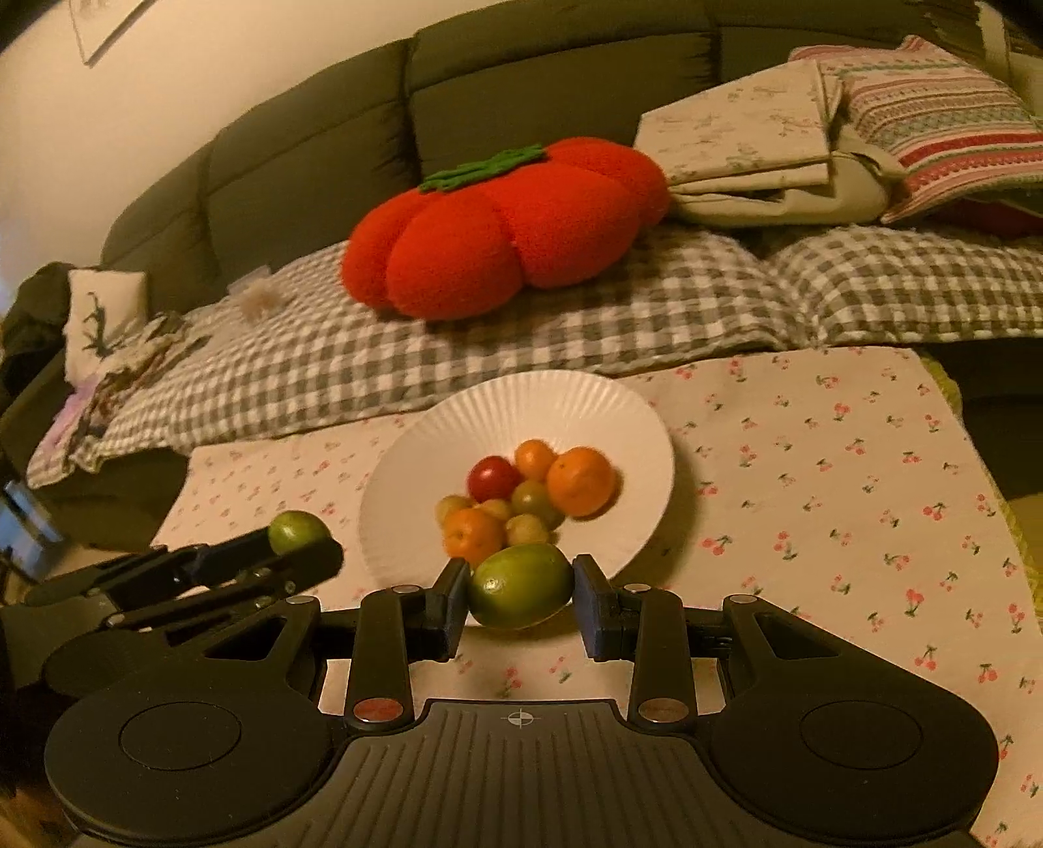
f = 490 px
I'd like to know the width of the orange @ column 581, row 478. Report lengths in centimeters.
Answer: I'd say 4.2 centimeters.
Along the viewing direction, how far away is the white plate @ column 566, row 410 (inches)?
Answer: It's 13.9 inches away.
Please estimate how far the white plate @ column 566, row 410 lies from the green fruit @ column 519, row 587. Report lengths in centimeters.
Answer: Roughly 24.2 centimeters in a straight line.
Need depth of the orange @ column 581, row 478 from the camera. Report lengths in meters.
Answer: 0.278 meters.
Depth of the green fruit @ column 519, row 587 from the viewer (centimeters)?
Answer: Maybe 12.2 centimeters.
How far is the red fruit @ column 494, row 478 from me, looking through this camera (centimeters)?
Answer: That's 31.8 centimeters.
